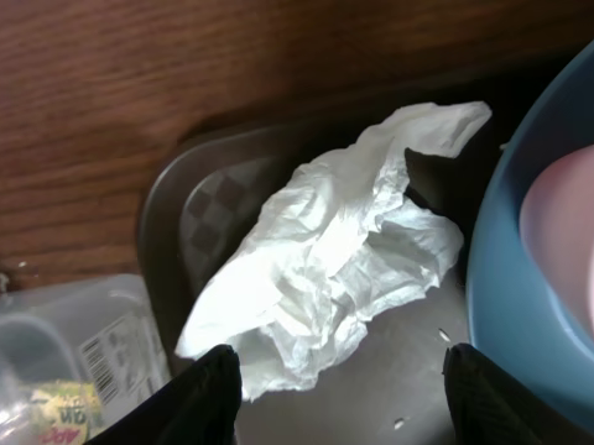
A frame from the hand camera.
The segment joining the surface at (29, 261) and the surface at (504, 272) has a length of 23.0 cm.
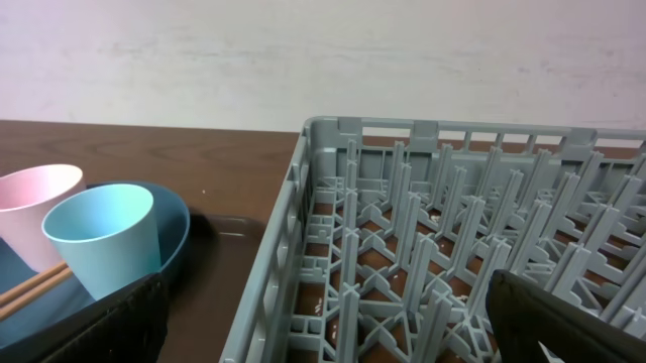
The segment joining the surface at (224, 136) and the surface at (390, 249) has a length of 39.1 cm.
